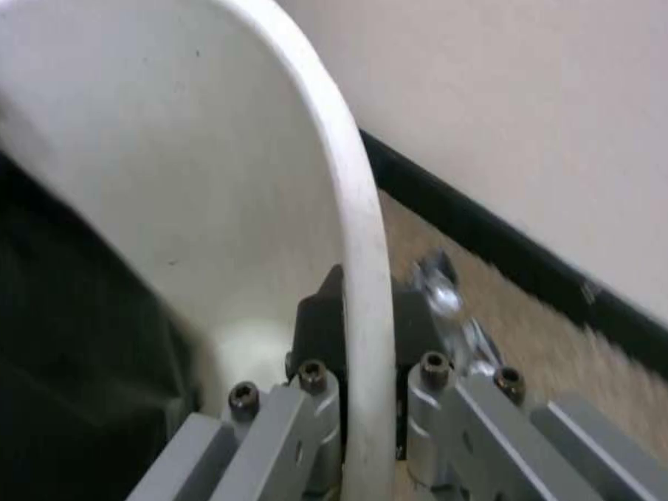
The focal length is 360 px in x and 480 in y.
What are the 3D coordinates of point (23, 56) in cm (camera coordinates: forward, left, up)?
(16.5, 14.4, 6.8)

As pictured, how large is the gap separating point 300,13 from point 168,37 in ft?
0.938

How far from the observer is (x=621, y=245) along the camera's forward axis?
0.329 m

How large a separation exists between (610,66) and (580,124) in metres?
0.041

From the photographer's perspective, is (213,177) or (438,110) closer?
(213,177)

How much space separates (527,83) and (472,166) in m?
0.089

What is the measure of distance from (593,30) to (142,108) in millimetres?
299

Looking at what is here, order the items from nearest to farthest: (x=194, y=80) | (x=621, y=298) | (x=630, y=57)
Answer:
(x=194, y=80) → (x=630, y=57) → (x=621, y=298)

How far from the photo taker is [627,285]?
0.347 metres

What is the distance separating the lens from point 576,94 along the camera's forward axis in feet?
0.933

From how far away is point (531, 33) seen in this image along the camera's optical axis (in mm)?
280

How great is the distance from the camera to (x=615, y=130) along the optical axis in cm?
28.3

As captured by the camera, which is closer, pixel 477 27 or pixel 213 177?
pixel 213 177

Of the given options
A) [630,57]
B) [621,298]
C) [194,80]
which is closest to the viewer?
[194,80]

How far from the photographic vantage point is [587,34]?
0.259m

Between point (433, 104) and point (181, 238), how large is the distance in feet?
0.883

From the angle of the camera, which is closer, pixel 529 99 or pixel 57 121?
pixel 57 121

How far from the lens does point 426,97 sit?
368 mm

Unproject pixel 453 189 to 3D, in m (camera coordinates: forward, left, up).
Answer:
(0.410, -0.136, 0.052)

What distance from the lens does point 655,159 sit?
276 millimetres

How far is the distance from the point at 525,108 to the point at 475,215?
11.2cm

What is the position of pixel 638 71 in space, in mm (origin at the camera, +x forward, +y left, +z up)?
(254, -216, 95)

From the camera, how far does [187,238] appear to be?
0.695 ft
